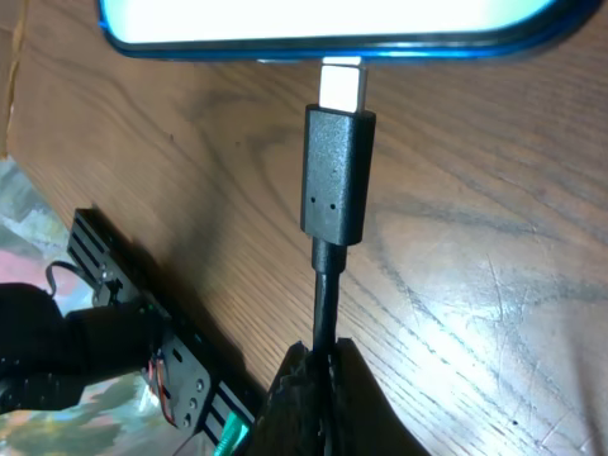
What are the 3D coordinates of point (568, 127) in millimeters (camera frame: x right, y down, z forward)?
(123, -47, 187)

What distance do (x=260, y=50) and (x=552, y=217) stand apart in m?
0.186

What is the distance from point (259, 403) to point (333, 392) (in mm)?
269

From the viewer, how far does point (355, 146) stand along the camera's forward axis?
7.7 centimetres

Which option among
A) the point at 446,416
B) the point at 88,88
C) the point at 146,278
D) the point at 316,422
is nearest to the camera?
the point at 316,422

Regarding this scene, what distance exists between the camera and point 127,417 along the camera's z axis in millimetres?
1295

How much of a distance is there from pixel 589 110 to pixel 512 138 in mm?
34

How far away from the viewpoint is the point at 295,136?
294 millimetres

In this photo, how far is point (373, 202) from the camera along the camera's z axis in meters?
0.255

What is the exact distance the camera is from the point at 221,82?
13.63 inches

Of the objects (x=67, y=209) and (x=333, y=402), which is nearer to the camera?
(x=333, y=402)

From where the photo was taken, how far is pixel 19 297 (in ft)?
0.992

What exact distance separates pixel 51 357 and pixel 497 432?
0.290 m

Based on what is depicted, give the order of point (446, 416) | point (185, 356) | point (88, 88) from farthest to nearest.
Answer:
point (88, 88) > point (185, 356) > point (446, 416)

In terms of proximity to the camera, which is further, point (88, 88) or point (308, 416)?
point (88, 88)

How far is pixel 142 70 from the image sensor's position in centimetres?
42.7

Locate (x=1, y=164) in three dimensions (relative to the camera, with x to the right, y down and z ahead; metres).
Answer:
(-0.541, -0.115, 0.739)

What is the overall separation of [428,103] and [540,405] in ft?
0.548

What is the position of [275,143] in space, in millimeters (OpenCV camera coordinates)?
(-21, -63, 307)

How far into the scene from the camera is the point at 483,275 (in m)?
0.213

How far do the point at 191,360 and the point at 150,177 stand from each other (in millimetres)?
192

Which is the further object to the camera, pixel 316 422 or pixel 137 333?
pixel 137 333

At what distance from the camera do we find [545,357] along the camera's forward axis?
0.638 feet
